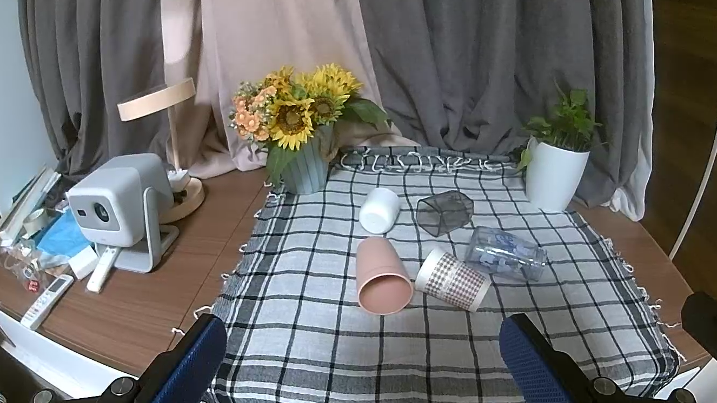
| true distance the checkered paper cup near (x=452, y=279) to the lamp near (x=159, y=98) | 598 mm. |
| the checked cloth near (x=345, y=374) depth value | 371 mm. |
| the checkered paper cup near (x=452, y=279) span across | 62 mm. |
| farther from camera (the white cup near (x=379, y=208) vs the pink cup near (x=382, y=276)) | The white cup. |
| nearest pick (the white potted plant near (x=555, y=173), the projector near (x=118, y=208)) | The projector. |
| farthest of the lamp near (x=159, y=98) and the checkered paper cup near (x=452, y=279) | The lamp. |
